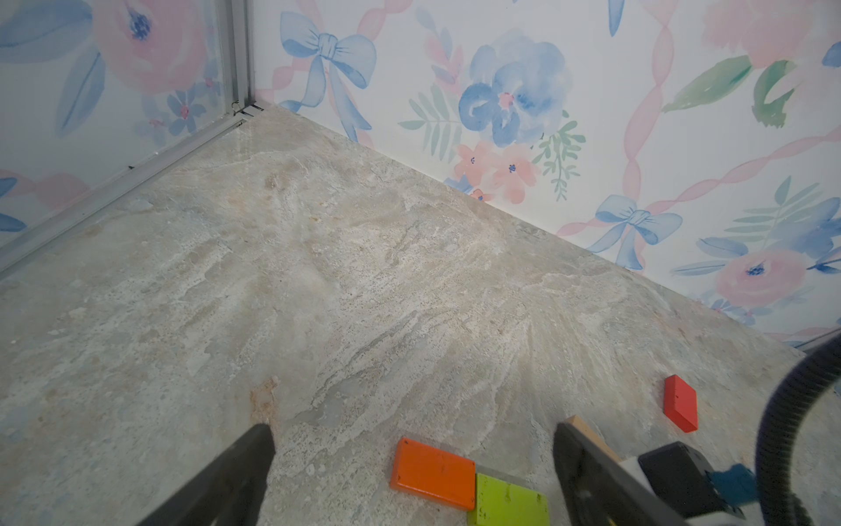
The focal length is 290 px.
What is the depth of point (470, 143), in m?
0.478
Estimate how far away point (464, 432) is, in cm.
25.0
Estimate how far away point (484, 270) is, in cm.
38.9
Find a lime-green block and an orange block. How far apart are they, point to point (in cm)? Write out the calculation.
Lime-green block: pixel (509, 505), depth ~ 21.5 cm
Orange block: pixel (430, 474), depth ~ 21.0 cm
Gap across the image ~ 6.3 cm
Depth gap = 21.5 - 21.0 = 0.5 cm
Straight-line distance = sqrt(gap across the image**2 + depth gap**2) = sqrt(6.3**2 + 0.5**2) = 6.3 cm
